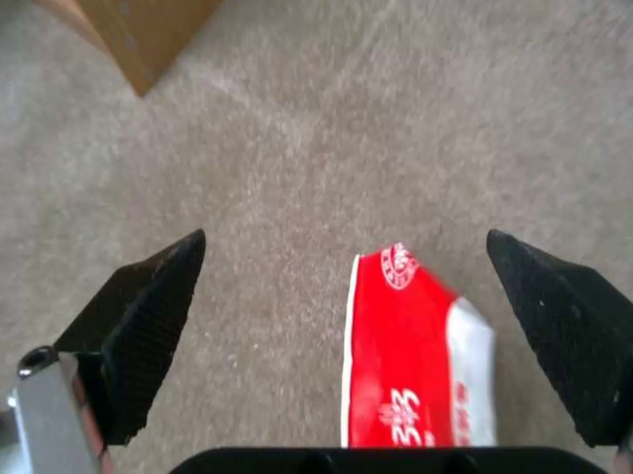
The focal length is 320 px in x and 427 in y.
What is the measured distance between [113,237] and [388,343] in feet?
0.894

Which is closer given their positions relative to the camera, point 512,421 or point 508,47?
point 512,421

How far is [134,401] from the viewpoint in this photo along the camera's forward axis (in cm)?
7.9

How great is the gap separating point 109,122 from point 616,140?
1.669 ft

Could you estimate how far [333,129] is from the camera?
0.318 meters

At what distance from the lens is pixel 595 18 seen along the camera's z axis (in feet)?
1.053

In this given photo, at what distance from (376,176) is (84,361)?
0.255 meters

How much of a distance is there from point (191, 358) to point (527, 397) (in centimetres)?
25.0

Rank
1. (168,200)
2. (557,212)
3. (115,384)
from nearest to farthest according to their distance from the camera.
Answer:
(115,384)
(557,212)
(168,200)

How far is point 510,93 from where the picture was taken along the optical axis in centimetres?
30.4

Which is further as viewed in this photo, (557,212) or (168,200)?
(168,200)

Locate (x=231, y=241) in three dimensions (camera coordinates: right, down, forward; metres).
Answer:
(-0.077, 0.004, 0.289)

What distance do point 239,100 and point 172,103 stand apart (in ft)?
0.265

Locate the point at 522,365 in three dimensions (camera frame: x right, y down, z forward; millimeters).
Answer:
(146, 69, 225)

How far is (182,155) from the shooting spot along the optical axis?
333mm

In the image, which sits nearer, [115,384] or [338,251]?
[115,384]

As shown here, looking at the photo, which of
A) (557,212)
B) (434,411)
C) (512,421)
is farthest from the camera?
(557,212)

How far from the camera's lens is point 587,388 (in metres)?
0.076

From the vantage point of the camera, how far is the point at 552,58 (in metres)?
0.311

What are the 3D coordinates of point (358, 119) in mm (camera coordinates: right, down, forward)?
(41, -87, 318)

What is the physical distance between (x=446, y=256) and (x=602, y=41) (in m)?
0.240

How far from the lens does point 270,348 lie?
0.253 m

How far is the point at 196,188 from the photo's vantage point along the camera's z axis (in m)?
0.316
